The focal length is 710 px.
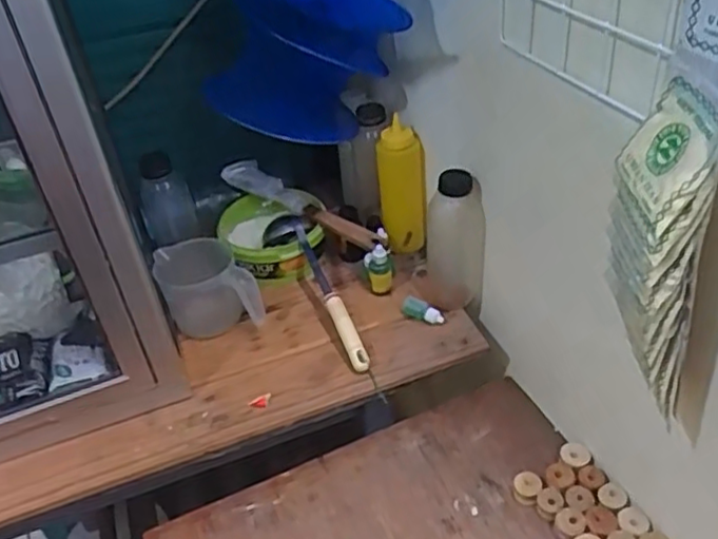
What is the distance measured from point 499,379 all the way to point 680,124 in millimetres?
521

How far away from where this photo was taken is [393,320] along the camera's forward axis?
0.932 m

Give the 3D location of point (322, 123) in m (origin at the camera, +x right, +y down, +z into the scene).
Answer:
(-0.058, -0.228, 1.100)

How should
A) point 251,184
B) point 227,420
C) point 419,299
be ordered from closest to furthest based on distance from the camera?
point 227,420, point 419,299, point 251,184

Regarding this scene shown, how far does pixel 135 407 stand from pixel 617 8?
65.0cm

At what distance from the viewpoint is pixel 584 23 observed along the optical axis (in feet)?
2.010

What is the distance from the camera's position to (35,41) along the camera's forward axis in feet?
1.993

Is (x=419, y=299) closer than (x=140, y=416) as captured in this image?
No

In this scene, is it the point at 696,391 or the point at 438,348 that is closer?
the point at 696,391

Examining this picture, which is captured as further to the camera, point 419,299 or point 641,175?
point 419,299

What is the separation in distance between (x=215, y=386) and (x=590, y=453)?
45.0cm

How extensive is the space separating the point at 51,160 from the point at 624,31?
53.3 cm

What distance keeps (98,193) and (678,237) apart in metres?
0.554

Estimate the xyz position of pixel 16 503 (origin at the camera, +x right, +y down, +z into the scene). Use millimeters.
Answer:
(-366, 250, 758)

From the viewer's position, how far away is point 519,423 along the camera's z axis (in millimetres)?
883

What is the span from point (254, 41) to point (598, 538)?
714mm

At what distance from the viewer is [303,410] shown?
82.8 centimetres

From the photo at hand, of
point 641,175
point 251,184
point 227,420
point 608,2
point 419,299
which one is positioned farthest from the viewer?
point 251,184

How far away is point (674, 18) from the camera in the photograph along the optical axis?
0.501 metres

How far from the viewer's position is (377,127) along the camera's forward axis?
3.233ft

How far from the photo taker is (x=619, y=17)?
56.2cm

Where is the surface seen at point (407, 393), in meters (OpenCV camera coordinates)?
(0.063, 0.163, 0.925)

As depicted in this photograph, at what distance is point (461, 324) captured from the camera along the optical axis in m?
0.908
